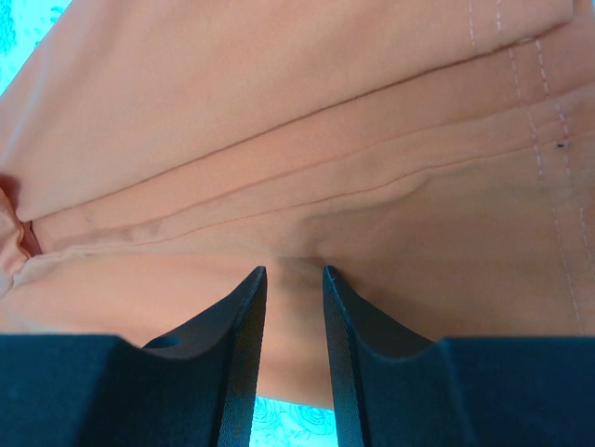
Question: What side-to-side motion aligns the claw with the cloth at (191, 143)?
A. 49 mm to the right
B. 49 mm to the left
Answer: B. 49 mm to the left

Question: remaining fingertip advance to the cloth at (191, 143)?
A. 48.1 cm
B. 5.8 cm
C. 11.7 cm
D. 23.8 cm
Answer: B. 5.8 cm

